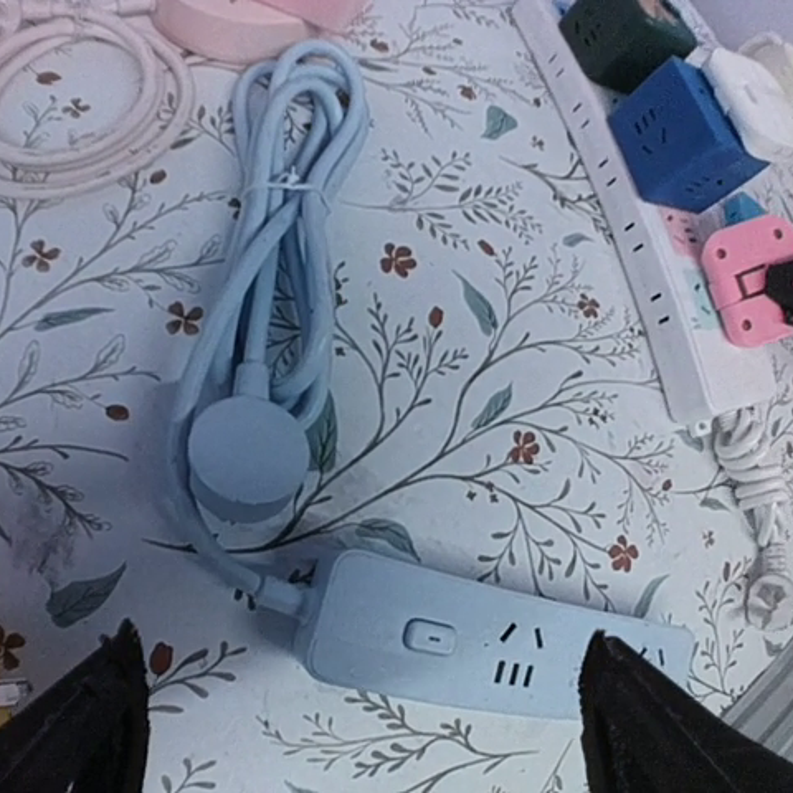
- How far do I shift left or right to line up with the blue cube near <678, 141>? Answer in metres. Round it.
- Right by 0.16 metres.
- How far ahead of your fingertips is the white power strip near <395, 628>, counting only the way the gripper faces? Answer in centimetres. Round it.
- 5 centimetres.
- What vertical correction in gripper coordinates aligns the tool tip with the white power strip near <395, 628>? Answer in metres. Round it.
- Down by 0.05 metres.
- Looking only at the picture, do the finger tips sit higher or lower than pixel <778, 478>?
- Lower.
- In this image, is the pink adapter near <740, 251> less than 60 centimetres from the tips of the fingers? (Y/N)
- Y.
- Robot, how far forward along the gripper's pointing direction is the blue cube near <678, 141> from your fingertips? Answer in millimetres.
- 201 millimetres.
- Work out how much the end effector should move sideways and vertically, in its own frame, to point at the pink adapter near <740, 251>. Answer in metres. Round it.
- Right by 0.20 metres; up by 0.05 metres.
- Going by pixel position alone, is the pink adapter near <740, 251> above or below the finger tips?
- Above.
